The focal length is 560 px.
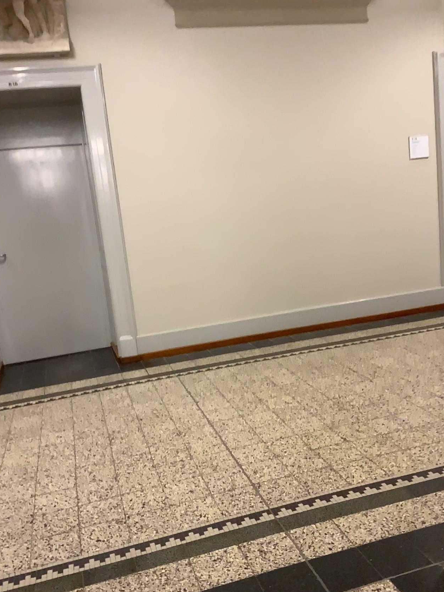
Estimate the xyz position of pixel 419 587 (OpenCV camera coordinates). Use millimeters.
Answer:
(655, 966, 1880)

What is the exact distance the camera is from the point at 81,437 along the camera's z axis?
338 cm

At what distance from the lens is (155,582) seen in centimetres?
204

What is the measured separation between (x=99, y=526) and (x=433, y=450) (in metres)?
1.62

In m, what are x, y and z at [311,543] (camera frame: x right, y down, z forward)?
(0.34, 0.94, 2.16)

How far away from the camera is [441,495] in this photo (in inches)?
94.7

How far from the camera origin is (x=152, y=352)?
4.94 m

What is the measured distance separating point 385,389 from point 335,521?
1.52 metres

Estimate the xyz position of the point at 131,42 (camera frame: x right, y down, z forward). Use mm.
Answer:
(-748, -2092, 4629)

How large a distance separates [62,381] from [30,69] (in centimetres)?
246

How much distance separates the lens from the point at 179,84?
4.79 meters

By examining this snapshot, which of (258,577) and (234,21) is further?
(234,21)

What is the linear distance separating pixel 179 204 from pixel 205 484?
2844mm

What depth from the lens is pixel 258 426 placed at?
10.7 feet

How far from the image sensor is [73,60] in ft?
14.8

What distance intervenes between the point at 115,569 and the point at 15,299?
10.8 ft

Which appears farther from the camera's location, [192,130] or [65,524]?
[192,130]

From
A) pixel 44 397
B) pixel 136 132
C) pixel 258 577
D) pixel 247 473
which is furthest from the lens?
pixel 136 132

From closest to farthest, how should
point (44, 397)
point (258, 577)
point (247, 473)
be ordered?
point (258, 577) → point (247, 473) → point (44, 397)

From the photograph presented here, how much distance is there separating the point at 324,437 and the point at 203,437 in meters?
0.68

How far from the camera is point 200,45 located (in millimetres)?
4798

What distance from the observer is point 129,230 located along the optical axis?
480 cm
